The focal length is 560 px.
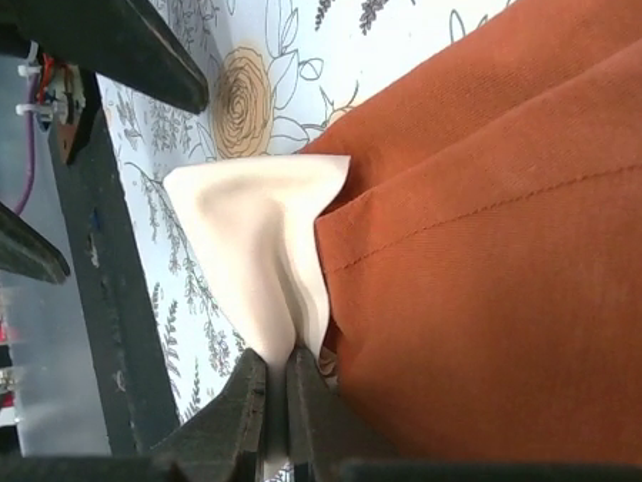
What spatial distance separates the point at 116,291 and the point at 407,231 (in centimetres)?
23.0

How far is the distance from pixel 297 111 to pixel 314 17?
0.081ft

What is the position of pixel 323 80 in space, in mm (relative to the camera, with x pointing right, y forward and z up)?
(0, 152, 42)

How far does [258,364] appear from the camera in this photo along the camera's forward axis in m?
0.124

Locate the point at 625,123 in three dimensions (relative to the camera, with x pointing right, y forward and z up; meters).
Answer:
(0.043, 0.083, 0.016)

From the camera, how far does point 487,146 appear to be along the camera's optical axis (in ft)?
0.325

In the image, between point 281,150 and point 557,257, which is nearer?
point 557,257

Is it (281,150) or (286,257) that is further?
(281,150)

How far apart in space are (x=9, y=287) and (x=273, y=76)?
0.587 meters

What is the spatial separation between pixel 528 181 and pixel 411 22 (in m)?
0.053

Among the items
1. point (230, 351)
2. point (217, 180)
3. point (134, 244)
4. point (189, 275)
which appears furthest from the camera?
point (134, 244)

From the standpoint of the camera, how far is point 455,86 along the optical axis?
109 mm

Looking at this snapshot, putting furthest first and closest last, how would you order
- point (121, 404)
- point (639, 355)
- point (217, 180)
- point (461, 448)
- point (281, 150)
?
point (121, 404)
point (281, 150)
point (217, 180)
point (461, 448)
point (639, 355)

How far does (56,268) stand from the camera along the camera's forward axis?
136 mm

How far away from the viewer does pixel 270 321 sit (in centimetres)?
13.3

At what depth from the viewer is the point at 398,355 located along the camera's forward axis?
11.4cm

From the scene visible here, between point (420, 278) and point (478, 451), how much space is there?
3.4cm

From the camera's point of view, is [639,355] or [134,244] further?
[134,244]

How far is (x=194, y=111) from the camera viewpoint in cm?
18.2

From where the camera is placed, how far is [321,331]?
133mm

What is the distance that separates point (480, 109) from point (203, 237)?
6.9 centimetres

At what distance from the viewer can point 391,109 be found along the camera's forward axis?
0.122 m

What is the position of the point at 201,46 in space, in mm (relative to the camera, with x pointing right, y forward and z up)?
(-43, 206, 70)
